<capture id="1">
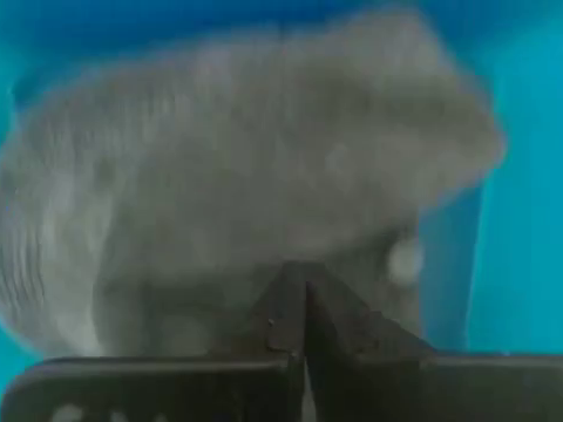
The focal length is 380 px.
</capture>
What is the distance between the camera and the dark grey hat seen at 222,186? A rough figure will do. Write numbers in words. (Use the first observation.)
thirteen centimetres
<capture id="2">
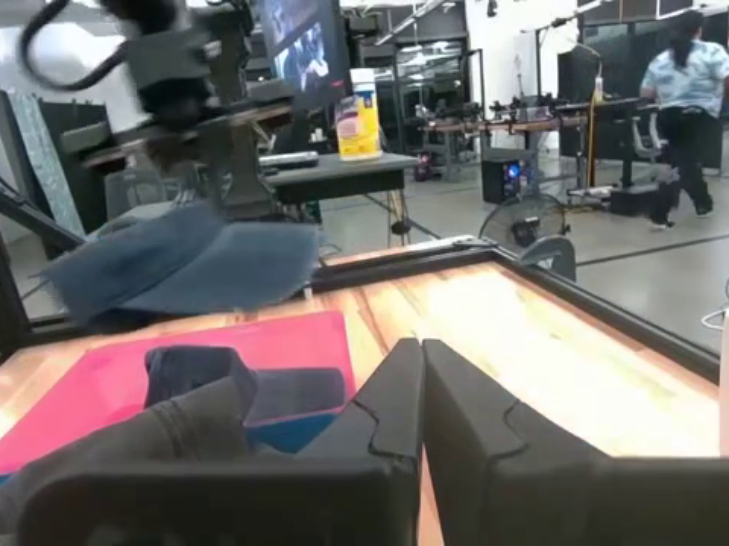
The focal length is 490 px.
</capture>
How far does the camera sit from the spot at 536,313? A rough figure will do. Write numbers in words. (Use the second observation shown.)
sixty centimetres
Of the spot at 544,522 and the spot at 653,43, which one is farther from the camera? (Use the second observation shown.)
the spot at 653,43
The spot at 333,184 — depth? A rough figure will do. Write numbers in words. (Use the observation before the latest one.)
thirteen centimetres
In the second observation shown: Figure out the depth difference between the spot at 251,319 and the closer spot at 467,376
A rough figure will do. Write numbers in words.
sixty-one centimetres
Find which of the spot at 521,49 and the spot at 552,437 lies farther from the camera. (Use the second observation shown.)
the spot at 521,49
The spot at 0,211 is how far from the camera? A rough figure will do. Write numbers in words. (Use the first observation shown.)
fourteen centimetres
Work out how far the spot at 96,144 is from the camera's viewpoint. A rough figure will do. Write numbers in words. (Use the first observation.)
thirteen centimetres
